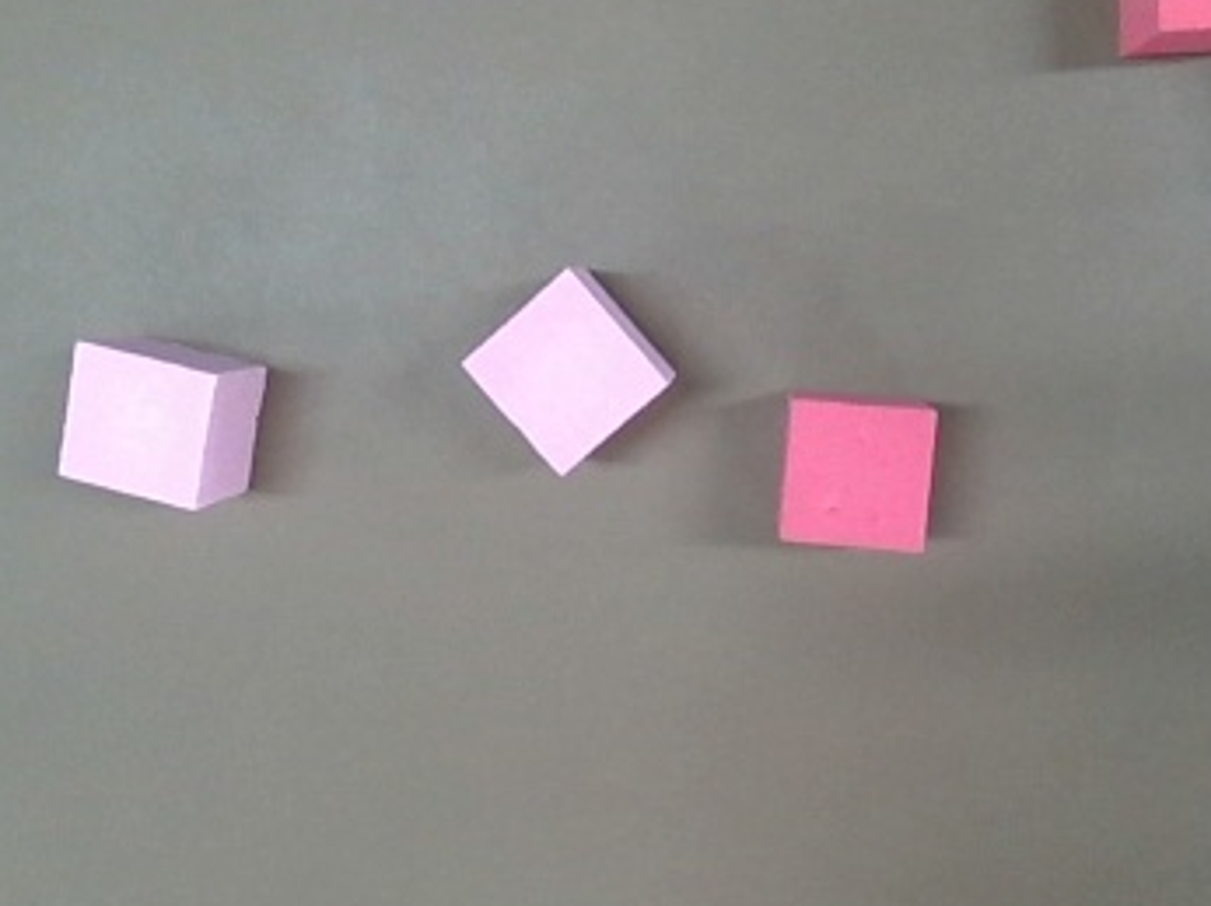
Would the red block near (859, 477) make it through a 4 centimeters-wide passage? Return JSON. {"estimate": false}
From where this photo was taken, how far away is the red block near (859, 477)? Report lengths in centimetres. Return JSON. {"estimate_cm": 56.1}
